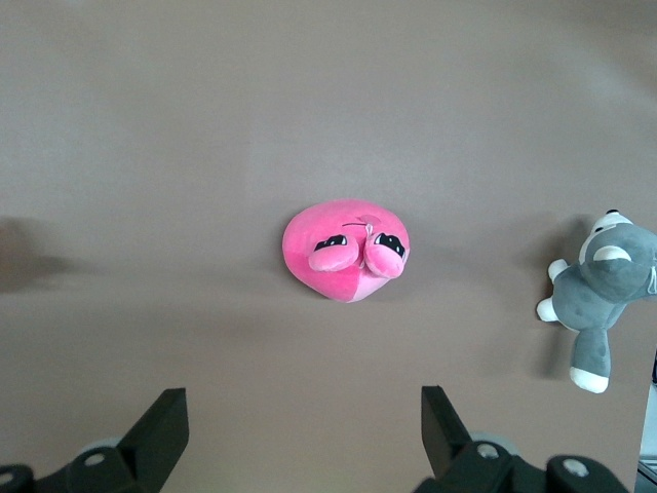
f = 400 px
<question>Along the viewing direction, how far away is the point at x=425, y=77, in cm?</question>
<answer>65.0 cm</answer>
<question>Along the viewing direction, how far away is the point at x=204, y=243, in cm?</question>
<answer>65.0 cm</answer>
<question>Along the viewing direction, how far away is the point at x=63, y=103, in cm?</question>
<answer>61.2 cm</answer>
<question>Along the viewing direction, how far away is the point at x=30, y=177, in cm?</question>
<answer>61.8 cm</answer>
